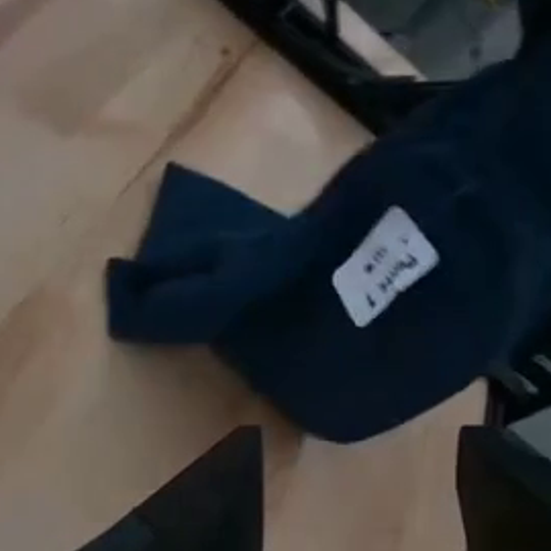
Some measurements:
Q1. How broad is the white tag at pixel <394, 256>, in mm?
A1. 29 mm

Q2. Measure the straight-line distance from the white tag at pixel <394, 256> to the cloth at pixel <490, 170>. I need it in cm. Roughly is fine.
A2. 6 cm

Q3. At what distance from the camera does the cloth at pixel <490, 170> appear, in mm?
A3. 279 mm

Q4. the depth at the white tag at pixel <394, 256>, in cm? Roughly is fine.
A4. 31 cm

